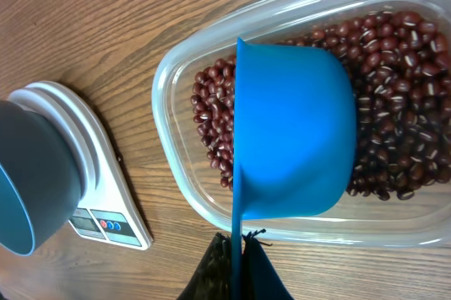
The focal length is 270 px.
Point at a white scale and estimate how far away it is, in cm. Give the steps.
Position in the image: (106, 222)
Endpoints: (40, 82), (122, 245)
Size in the image = √((122 − 40)² + (245 − 82)²) = 182 px
True size ≈ 21.8 cm
Distance from the camera = focal length × true size / size in the image = 270 × 21.8 / 182 = 32.3 cm
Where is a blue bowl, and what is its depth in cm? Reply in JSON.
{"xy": [28, 185], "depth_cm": 22.8}
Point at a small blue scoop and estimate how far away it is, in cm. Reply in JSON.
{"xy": [294, 108], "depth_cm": 10.0}
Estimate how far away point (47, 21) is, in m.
0.283
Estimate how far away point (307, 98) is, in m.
0.102
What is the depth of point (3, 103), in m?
0.252
